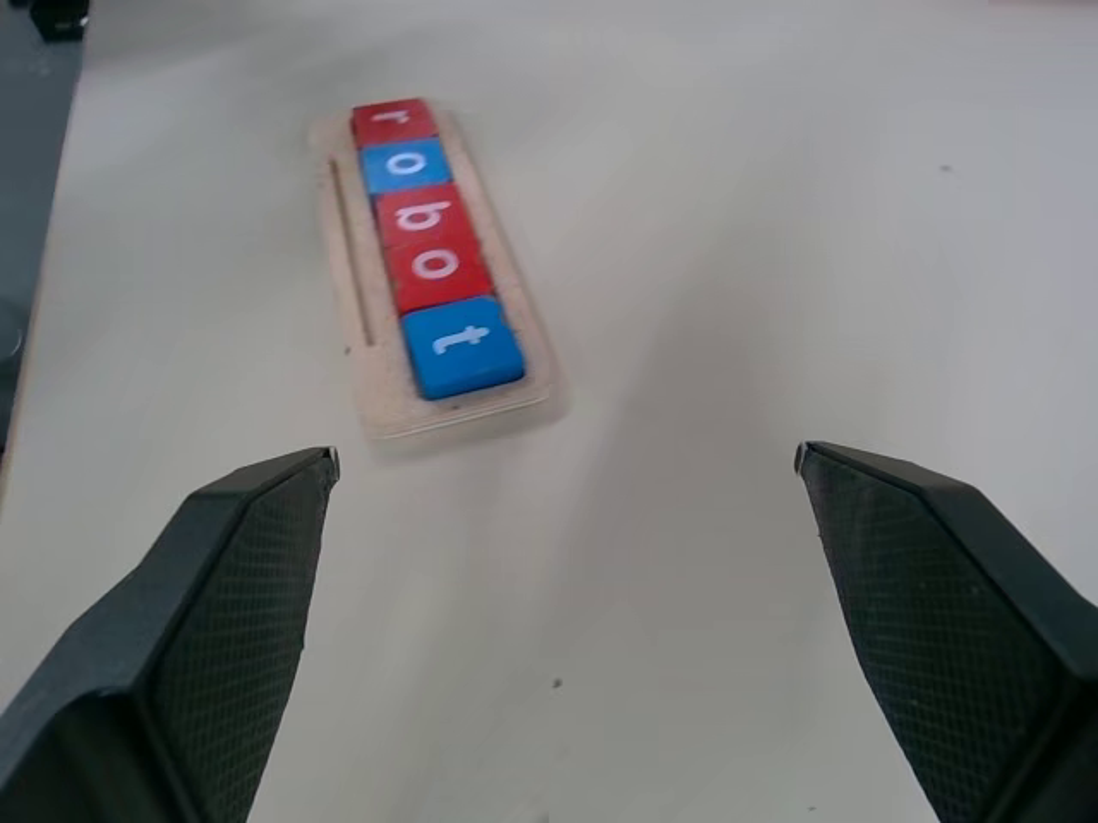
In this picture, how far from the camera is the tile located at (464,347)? About 22 cm
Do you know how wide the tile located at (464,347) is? About 3 cm
